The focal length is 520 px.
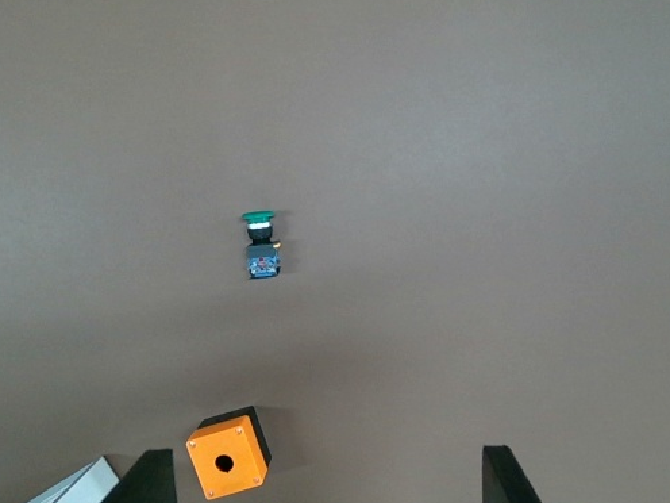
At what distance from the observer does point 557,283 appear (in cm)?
62.8

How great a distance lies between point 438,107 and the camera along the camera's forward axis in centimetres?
61.9

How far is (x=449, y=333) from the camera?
64.4cm

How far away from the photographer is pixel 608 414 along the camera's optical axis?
2.097 feet

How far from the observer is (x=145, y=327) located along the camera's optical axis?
673 millimetres

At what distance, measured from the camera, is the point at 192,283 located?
2.174 ft

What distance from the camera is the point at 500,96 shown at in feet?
2.007

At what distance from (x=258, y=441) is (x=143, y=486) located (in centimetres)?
54.7

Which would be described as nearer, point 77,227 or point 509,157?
point 509,157

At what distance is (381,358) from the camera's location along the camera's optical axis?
2.147ft

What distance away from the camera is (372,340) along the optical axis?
0.653m

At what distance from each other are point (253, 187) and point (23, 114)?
29.3cm

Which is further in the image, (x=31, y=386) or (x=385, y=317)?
(x=31, y=386)

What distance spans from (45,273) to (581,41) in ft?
2.336

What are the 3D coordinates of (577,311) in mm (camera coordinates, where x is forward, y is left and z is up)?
(630, -301, -75)

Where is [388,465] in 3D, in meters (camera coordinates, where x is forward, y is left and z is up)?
(0.668, -0.070, -0.279)

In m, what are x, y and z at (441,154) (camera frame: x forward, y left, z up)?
(0.624, -0.128, 0.115)

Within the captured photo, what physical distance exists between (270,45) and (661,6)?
456 millimetres

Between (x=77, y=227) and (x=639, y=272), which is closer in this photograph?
(x=639, y=272)

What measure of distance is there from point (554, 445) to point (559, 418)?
0.037m

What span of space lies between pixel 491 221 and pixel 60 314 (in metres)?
0.554
